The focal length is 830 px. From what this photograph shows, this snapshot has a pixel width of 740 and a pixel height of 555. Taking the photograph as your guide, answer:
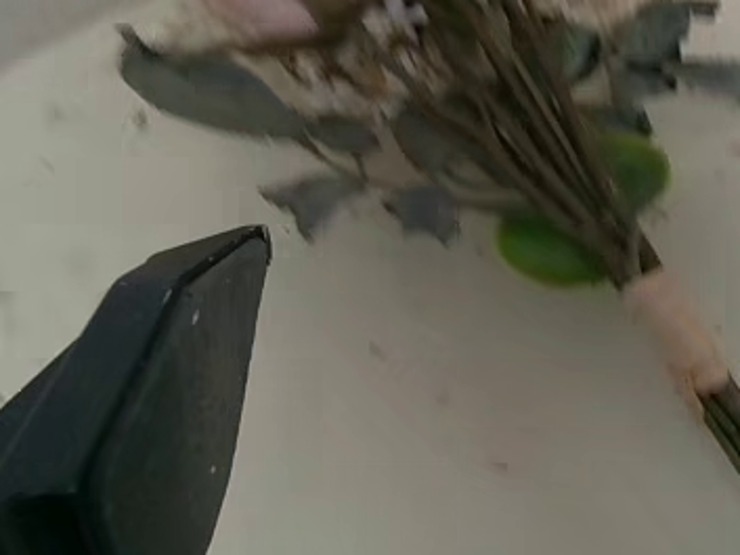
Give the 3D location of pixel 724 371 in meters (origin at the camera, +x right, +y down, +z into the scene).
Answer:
(0.076, 0.021, 0.173)

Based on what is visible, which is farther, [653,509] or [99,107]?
[99,107]

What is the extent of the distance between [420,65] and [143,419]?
14.9 cm

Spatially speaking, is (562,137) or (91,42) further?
(91,42)

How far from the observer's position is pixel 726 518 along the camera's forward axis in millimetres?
176

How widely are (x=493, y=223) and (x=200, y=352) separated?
139 mm

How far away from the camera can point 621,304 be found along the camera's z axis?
7.75 inches

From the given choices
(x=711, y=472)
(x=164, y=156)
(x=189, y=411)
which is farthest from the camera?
(x=164, y=156)

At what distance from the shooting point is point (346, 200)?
22.3 centimetres

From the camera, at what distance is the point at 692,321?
0.180m

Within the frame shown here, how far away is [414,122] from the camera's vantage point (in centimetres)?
20.1

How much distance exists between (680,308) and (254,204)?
0.381ft

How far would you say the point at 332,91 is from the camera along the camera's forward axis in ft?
0.691

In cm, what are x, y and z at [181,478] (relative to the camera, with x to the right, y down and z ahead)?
(-1.7, 1.8, 7.7)

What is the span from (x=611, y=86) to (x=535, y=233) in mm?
44

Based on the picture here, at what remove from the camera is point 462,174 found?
0.675ft

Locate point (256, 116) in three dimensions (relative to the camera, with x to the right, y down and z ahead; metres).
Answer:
(-0.028, -0.041, 0.209)

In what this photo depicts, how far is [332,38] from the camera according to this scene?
20.1 cm

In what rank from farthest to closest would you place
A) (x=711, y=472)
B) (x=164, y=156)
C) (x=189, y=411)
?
(x=164, y=156) > (x=711, y=472) > (x=189, y=411)

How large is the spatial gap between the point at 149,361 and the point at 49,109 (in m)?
0.216

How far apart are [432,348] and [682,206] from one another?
0.073m

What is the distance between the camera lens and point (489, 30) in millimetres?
194
